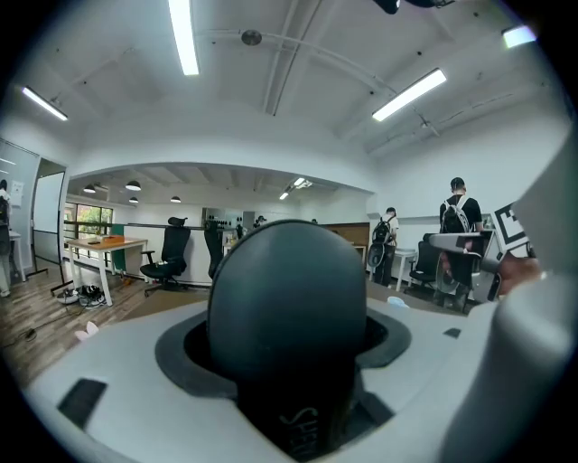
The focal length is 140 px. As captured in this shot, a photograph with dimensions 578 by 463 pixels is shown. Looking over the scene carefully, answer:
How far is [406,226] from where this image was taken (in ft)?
7.972

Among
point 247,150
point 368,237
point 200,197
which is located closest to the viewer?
point 247,150

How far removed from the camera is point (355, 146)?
2822mm

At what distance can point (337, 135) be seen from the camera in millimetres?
2665

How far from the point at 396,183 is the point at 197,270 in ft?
14.380

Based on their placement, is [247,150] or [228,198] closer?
[247,150]

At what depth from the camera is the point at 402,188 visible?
2.409 metres

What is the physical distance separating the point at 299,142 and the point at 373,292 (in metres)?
2.796

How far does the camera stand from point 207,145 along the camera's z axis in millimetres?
1977

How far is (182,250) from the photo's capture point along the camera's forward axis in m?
1.697

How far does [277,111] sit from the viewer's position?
217.6cm

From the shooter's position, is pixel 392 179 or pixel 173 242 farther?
pixel 392 179

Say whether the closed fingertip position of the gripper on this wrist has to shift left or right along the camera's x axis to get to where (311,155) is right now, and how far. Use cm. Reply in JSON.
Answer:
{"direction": "right", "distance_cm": 47.6}

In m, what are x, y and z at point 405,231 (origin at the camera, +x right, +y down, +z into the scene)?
(2.616, 0.005, 2.439)

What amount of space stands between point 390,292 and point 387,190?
3.157 metres

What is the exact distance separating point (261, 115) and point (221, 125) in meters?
0.803

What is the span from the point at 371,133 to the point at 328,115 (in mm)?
1071

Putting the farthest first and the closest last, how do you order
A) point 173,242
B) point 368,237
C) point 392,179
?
point 368,237, point 392,179, point 173,242

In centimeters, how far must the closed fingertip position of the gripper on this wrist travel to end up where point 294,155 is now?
276.9

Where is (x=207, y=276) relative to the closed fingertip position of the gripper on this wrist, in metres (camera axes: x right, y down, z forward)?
(-1.315, 0.691, 1.870)

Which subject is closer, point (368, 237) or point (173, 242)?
point (173, 242)

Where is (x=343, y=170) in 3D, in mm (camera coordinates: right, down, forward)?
(1249, -1339, 2740)

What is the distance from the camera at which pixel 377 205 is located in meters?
3.003

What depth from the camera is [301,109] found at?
2.196 meters

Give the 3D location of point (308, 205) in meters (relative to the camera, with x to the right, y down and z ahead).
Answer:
(0.967, -1.149, 6.099)

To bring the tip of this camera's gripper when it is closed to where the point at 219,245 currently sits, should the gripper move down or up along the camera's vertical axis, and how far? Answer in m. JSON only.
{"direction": "down", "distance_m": 0.178}

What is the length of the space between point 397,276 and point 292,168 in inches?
132.34
